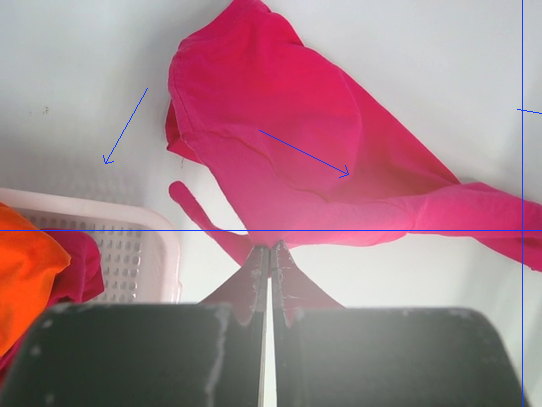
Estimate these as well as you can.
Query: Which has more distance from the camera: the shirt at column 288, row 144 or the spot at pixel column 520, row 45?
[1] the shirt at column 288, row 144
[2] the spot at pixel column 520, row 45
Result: [2] the spot at pixel column 520, row 45
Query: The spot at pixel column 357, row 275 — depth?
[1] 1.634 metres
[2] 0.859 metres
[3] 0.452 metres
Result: [3] 0.452 metres
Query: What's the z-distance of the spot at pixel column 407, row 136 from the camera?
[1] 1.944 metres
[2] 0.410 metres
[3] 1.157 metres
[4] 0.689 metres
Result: [2] 0.410 metres
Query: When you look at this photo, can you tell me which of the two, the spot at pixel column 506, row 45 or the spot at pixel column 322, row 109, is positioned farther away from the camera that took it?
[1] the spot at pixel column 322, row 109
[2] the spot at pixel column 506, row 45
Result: [2] the spot at pixel column 506, row 45
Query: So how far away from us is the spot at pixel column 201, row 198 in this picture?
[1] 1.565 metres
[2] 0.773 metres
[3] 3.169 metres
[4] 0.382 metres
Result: [4] 0.382 metres
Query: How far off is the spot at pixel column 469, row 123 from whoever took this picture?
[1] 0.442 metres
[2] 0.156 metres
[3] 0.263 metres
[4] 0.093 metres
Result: [1] 0.442 metres
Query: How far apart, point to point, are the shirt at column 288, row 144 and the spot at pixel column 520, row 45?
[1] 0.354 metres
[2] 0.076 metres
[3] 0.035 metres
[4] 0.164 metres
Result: [1] 0.354 metres
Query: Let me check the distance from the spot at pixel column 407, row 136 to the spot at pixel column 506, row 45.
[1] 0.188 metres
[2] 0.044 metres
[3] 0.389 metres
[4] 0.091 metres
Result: [1] 0.188 metres
